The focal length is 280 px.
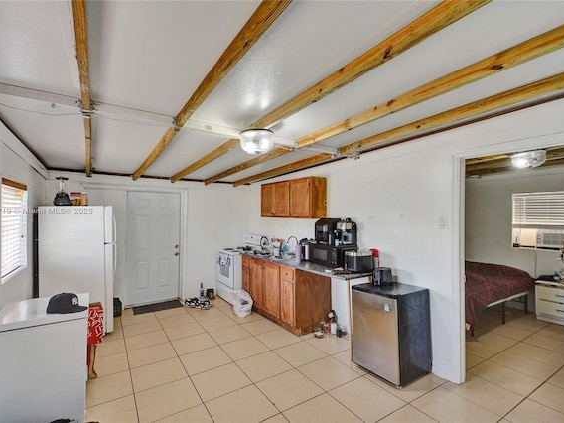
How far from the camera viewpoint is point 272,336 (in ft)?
12.6

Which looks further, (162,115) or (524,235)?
(524,235)

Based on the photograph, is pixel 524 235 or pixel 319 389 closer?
pixel 319 389

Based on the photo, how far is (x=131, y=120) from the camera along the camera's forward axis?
2213mm

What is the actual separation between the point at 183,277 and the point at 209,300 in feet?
2.19

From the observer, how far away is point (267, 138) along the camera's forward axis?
7.56 feet

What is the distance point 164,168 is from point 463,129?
3979 mm

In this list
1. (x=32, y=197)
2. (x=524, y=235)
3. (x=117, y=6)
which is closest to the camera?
(x=117, y=6)

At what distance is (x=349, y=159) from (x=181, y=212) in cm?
345

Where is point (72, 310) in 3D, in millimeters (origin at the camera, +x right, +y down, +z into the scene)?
(-1572, 743, 2144)

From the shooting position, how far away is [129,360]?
320 centimetres

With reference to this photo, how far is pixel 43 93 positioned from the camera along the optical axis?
6.17ft

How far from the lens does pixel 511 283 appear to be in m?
4.21

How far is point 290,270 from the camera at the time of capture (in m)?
3.97

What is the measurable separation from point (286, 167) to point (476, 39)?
3071 millimetres

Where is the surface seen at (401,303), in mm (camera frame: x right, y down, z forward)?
(1121, 861, 2660)

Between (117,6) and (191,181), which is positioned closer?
(117,6)

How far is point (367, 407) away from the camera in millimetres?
2380

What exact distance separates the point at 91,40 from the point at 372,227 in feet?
10.4

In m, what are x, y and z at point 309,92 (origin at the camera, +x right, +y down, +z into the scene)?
(0.18, -0.76, 1.83)

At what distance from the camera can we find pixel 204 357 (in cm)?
325

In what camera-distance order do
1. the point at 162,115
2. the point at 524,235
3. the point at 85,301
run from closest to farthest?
the point at 162,115 < the point at 85,301 < the point at 524,235

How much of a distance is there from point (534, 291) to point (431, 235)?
3.17 meters
